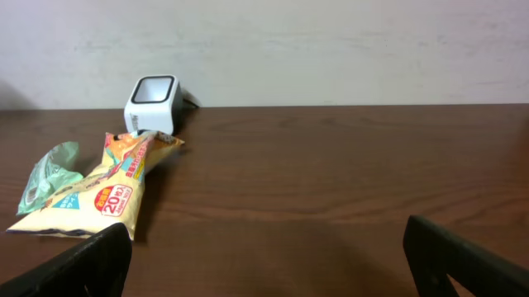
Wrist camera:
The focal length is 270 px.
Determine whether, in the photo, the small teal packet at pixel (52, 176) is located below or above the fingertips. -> In the photo, the small teal packet at pixel (52, 176) is above the fingertips.
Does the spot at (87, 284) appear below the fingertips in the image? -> Yes.
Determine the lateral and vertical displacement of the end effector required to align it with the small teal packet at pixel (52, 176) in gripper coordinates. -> Shift 27.4 cm to the left and 10.6 cm down.
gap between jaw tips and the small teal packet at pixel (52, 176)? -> The gap is 36.9 cm.
